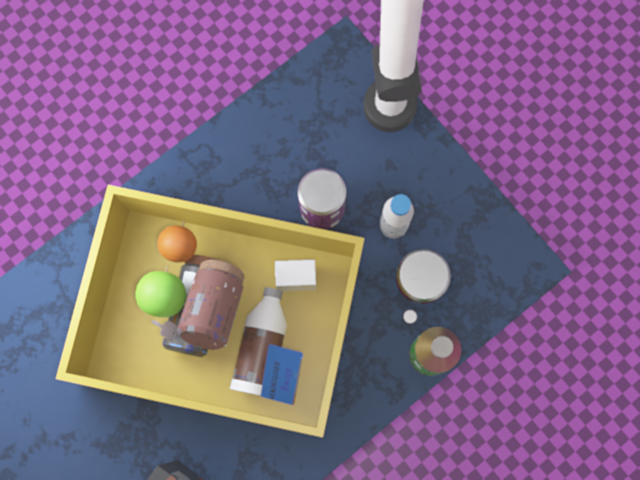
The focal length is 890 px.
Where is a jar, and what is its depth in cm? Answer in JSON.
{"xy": [211, 305], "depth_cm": 129.3}
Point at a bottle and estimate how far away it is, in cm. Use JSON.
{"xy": [258, 341], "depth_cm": 136.9}
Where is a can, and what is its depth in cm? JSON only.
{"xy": [322, 198], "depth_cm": 136.9}
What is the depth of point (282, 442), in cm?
140.4
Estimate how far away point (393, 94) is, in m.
1.345
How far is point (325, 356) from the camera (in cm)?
142.8
